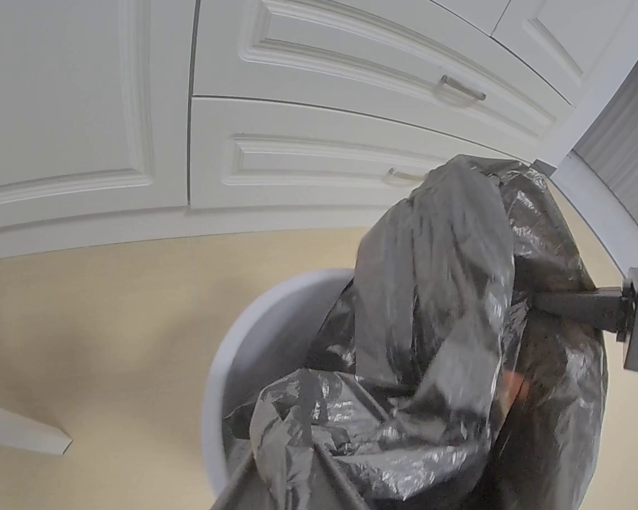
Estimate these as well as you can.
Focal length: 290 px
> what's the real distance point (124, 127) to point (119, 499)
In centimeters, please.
Somewhere around 45.4 centimeters.
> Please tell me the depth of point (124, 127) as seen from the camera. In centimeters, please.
Around 29.2 centimeters.
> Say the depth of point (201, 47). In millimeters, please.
The depth is 262 millimeters.
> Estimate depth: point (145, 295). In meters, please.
I'd estimate 0.398 meters.
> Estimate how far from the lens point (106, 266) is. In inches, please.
Close to 15.9 inches.
